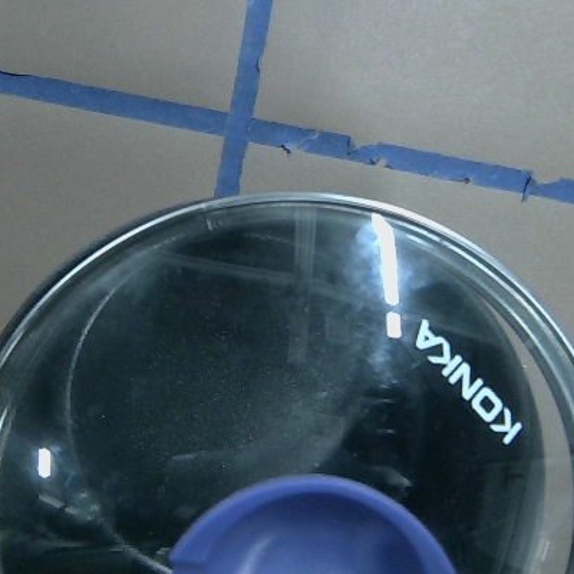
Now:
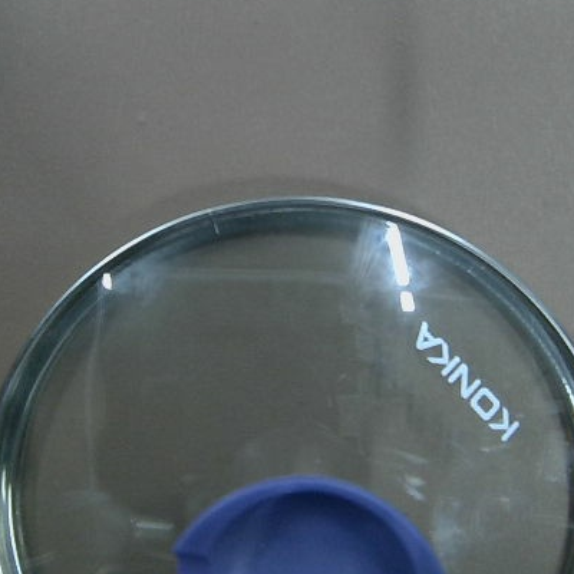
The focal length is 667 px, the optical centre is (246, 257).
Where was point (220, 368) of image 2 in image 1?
out of view
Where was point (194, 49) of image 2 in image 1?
out of view
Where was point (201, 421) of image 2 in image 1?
out of view
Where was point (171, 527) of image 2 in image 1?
out of view
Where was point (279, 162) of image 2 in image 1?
out of view
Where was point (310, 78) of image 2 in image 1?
out of view
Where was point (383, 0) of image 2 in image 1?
out of view
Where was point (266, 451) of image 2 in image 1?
out of view
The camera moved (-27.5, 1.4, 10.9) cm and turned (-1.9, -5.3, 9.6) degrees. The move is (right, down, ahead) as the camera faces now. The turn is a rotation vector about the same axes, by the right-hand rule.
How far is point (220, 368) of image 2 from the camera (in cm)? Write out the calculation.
Match in image 1: out of view, so can't triangulate
Depth by eye ~ 18.8 cm
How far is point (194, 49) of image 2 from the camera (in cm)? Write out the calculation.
Match in image 1: out of view, so can't triangulate
Depth by eye ~ 18.1 cm
